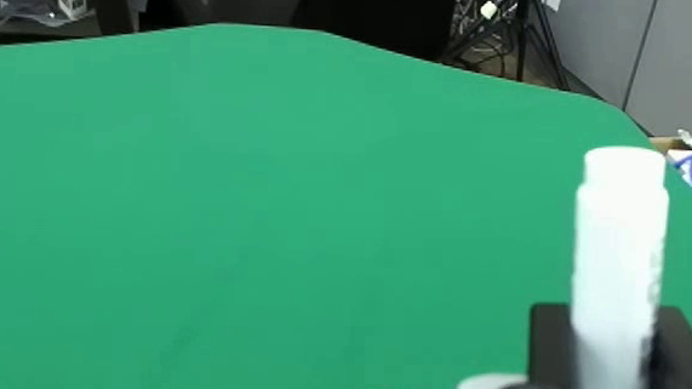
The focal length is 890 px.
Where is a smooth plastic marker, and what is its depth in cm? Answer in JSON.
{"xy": [622, 199], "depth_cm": 14.6}
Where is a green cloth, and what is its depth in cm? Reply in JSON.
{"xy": [73, 256], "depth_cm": 55.0}
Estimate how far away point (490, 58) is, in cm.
289.2
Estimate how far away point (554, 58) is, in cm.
294.1
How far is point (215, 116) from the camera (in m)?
0.74
